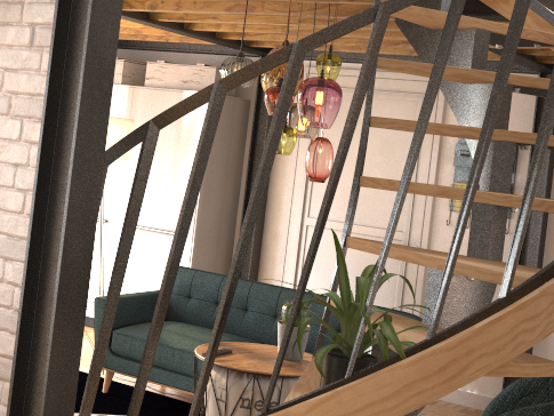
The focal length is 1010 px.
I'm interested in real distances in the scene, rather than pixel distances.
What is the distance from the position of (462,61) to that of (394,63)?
0.42m

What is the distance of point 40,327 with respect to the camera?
291 cm

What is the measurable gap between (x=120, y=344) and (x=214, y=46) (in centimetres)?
300

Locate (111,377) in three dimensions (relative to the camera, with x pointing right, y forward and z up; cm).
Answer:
(-103, 634, -105)

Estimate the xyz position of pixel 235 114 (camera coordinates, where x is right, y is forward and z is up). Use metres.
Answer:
(-0.33, 8.01, 0.74)

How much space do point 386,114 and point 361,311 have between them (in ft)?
16.1

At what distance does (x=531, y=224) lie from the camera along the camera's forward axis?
6937 millimetres

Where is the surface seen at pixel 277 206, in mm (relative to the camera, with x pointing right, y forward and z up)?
(-2, 8039, 16)

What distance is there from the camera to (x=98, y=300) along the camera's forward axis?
6312mm

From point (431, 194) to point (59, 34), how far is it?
4.84 feet

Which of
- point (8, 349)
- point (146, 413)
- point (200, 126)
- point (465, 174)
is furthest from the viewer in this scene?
point (200, 126)

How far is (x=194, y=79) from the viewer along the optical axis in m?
7.84

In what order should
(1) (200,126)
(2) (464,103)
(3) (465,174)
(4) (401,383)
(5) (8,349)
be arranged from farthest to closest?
(1) (200,126) → (3) (465,174) → (2) (464,103) → (5) (8,349) → (4) (401,383)

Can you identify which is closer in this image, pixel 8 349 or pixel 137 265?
pixel 8 349

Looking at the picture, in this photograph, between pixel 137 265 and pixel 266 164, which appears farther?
pixel 137 265

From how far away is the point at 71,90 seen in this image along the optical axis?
2862 mm

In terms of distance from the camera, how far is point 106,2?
2809mm

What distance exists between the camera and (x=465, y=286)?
341 cm

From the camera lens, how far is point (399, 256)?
3533mm

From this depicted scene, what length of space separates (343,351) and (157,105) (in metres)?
5.19

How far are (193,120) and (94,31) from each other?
497 centimetres

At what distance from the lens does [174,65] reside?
792 centimetres

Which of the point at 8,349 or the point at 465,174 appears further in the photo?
the point at 465,174
